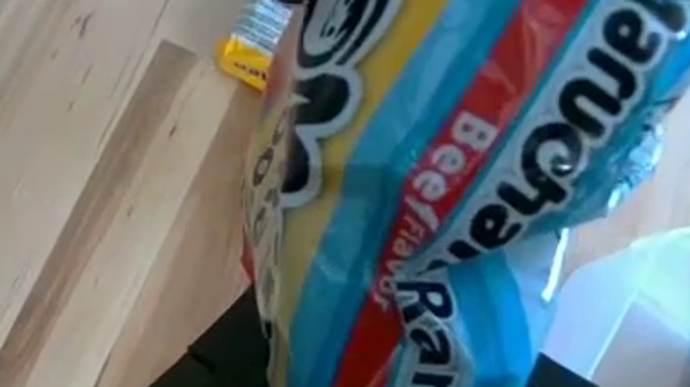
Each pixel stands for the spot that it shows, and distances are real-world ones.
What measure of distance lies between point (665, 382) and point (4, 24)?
1.227ft

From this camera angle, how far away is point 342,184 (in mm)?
62

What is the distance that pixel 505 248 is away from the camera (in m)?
0.06

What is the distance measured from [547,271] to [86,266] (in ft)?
0.79

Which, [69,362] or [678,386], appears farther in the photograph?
[678,386]

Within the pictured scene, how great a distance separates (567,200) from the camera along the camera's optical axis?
62 millimetres

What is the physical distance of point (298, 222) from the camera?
0.06 m

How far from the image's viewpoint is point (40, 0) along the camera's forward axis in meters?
0.28

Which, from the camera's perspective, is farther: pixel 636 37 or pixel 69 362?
pixel 69 362

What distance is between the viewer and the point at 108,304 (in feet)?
0.85

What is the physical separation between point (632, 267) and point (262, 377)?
30.0 centimetres

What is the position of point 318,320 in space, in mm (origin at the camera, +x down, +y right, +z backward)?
(14, -3, -63)

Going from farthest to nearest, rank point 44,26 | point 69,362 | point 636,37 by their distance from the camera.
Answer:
point 44,26 → point 69,362 → point 636,37

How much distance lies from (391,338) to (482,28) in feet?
0.10

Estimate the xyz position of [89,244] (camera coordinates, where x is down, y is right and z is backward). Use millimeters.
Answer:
(23, -118, -261)

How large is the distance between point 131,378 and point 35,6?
18.5 cm

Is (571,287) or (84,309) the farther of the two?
(571,287)

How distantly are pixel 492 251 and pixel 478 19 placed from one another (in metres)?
0.02

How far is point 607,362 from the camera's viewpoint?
309 millimetres

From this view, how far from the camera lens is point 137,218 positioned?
0.881ft

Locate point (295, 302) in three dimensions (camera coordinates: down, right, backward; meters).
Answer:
(0.012, -0.006, -0.064)

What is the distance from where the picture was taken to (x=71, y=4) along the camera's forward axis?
280 millimetres

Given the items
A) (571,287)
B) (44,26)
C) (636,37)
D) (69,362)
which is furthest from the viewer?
(571,287)
